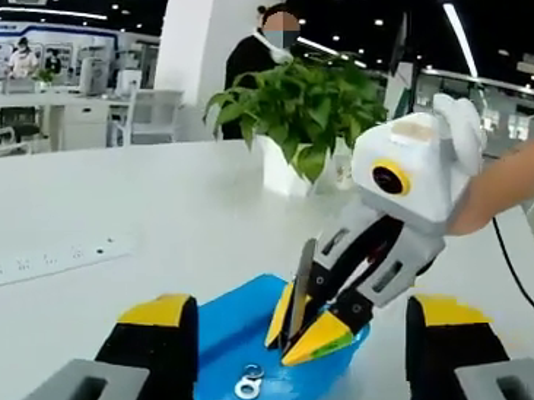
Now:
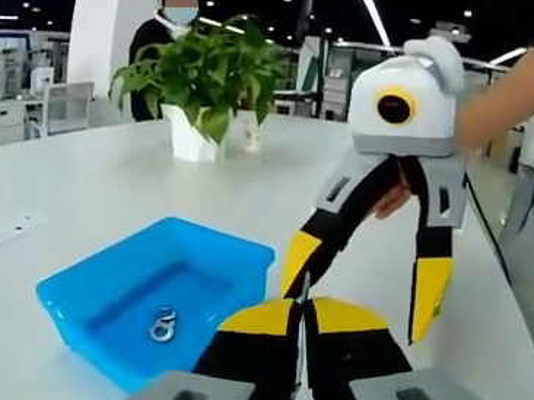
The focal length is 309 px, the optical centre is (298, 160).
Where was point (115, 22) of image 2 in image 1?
[208, 33]
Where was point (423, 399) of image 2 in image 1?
on the gripper
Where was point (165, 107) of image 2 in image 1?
[260, 137]
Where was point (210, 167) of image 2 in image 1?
[301, 202]
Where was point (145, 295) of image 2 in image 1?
[231, 347]
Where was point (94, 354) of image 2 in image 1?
out of view
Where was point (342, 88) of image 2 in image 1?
hidden
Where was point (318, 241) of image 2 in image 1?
moved
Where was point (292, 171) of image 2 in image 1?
hidden
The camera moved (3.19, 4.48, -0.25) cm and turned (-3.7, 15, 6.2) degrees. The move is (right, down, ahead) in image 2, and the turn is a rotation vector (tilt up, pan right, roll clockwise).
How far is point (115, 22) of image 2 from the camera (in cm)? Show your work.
Same point in image 1: (208, 33)
Lens distortion: too large to triangulate
Depth by eye ≈ 250.0 cm
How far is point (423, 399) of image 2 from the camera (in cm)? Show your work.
Same point in image 1: it moves with the camera, so can't triangulate
Depth by eye ≈ 4.6 cm
